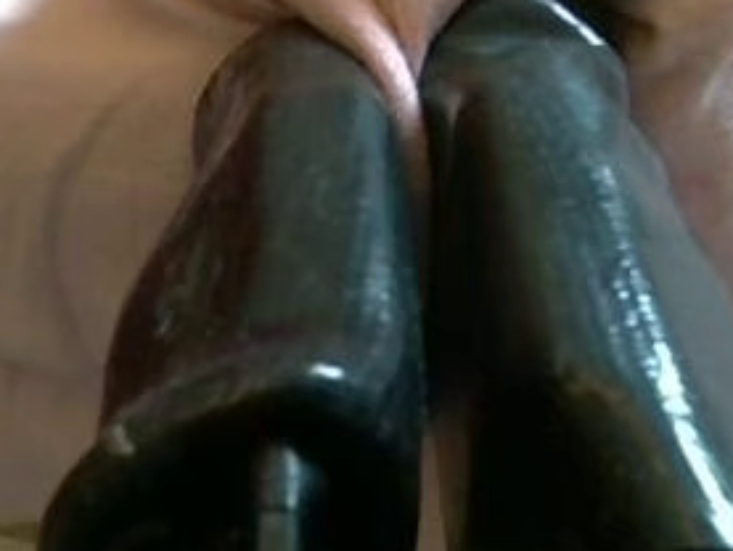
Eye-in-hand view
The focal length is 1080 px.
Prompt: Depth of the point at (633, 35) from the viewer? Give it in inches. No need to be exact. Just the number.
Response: 4

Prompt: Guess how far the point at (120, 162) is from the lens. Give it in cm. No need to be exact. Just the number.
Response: 11

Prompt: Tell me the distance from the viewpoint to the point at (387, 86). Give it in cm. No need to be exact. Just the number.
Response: 7

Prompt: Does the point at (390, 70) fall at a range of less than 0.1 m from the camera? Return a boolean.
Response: True

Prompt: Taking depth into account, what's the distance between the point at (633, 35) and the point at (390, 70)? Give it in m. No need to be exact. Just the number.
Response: 0.03

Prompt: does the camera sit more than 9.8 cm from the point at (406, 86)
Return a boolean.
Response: False

